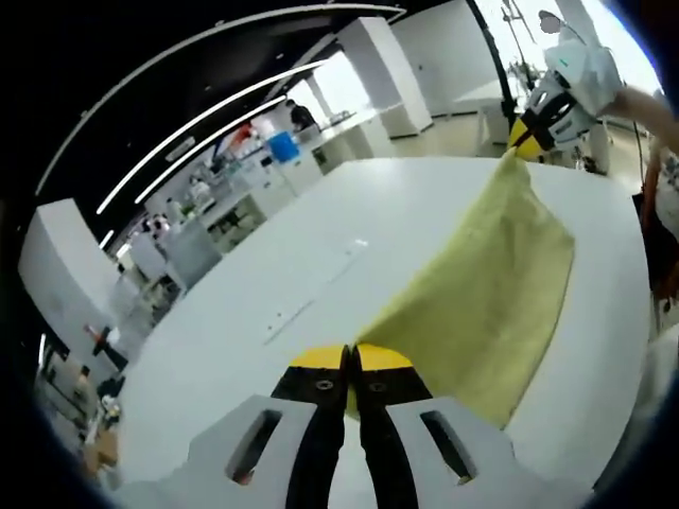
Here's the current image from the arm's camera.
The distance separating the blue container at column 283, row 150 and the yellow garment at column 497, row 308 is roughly 261 cm.
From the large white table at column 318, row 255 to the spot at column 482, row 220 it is 41 cm.
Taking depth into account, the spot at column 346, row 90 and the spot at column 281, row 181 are 406 cm apart.
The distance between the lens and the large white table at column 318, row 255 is 54 cm.
